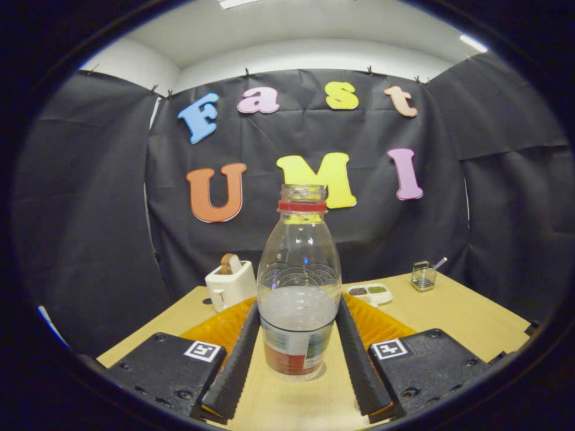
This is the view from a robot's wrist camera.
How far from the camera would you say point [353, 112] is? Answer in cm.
~90.5 cm
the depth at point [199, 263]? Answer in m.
~0.873 m
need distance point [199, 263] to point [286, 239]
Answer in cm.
~90.9 cm
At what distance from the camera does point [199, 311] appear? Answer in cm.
~59.1 cm
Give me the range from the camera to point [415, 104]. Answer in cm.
~86.2 cm
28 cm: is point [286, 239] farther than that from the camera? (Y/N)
N
